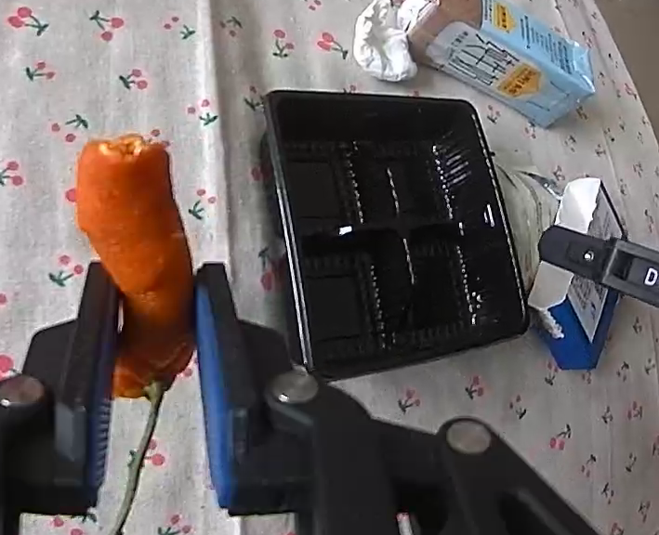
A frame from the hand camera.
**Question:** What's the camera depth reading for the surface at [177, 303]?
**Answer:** Somewhere near 10.6 centimetres.

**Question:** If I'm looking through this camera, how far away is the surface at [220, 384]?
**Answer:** About 8.4 centimetres.

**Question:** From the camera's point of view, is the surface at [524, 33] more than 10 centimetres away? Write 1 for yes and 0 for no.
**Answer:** 1

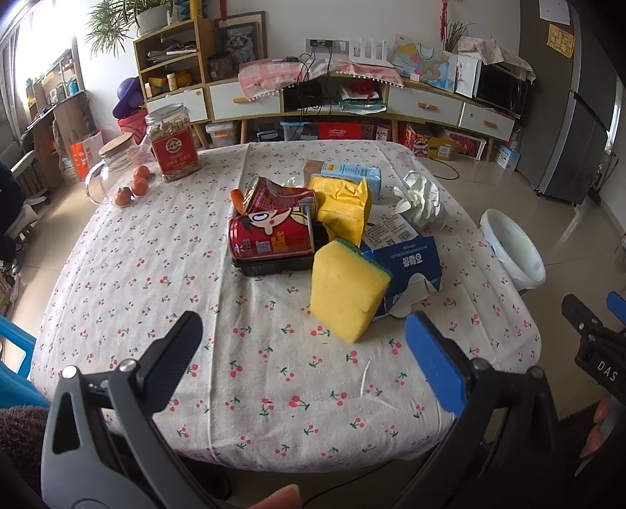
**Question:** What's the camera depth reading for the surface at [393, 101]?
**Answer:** Somewhere near 102.0 centimetres.

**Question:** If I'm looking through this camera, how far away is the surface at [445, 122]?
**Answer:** About 106.5 centimetres.

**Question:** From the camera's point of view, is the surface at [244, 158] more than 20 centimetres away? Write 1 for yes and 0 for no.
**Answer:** 1

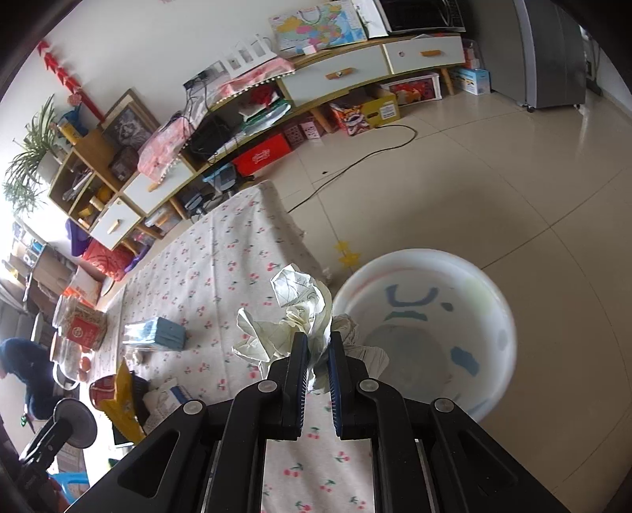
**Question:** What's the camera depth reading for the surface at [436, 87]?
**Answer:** Somewhere near 85.0 centimetres.

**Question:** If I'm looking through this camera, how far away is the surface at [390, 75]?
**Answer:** About 77.9 centimetres.

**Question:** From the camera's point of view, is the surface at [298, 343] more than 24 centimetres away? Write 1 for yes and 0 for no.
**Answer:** 0

